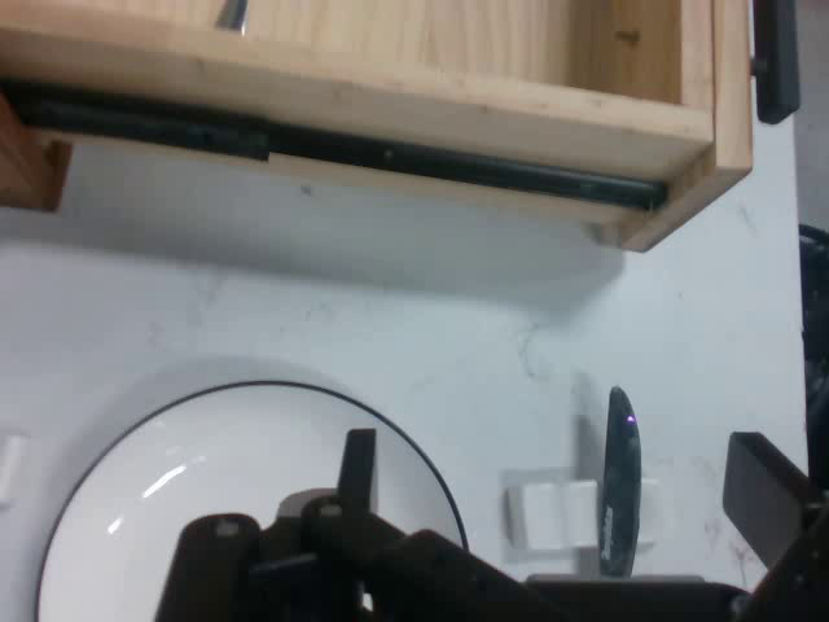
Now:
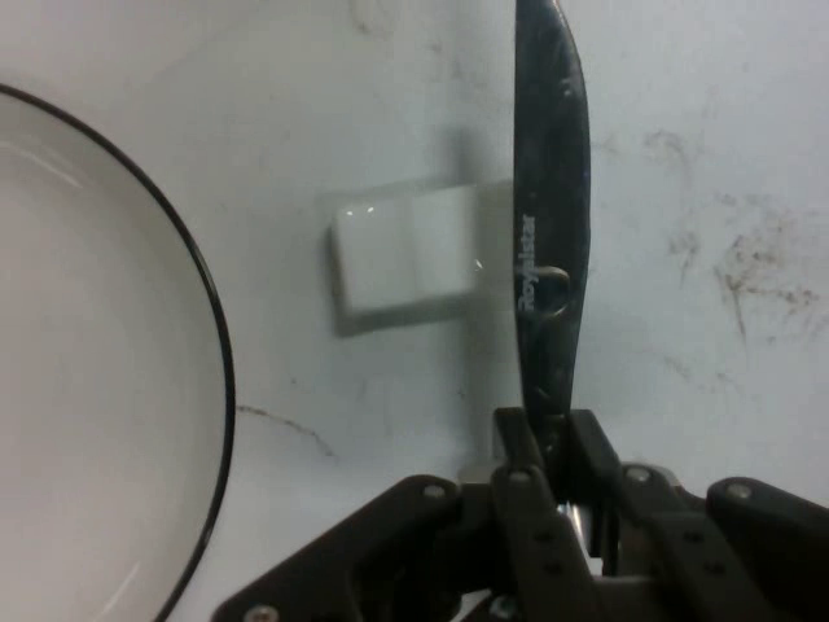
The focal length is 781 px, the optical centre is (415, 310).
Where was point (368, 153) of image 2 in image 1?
[531, 449]
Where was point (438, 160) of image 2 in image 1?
[572, 458]
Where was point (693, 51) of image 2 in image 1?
[717, 410]
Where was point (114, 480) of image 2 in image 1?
out of view
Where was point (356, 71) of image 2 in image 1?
[527, 399]
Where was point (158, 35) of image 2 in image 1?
[415, 365]
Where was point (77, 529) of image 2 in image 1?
out of view
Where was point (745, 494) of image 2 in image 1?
out of view
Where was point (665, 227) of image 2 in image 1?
[701, 515]
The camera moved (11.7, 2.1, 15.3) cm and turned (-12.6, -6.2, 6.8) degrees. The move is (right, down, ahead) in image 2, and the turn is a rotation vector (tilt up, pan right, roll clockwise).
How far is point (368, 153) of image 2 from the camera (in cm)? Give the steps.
Match in image 1: (531, 449)
Lens distortion: small
With the camera's turn undone = (531, 449) rotated by (12.6, 6.2, -6.8) degrees = (623, 257)
Parallax in x = 623 − 368 = 255 px
Pixels from centre = 623 − 415 = 208 px
Depth = (focal length × move right − pixels from centre × move ahead) ÷ parallax = (781 × 11.7 − 208 × 15.3) ÷ 255 = (9137.7 − 3182.4) ÷ 255 = 5955.3 ÷ 255 = 23.4 cm
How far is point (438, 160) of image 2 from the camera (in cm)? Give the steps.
Match in image 1: (572, 458)
Lens distortion: small
With the camera's turn undone = (572, 458) rotated by (12.6, 6.2, -6.8) degrees = (666, 262)
Parallax in x = 666 − 438 = 228 px
Pixels from centre = 666 − 415 = 251 px
Depth = (focal length × move right − pixels from centre × move ahead) ÷ parallax = (781 × 11.7 − 251 × 15.3) ÷ 228 = (9137.7 − 3840.3) ÷ 228 = 5297.4 ÷ 228 = 23.2 cm
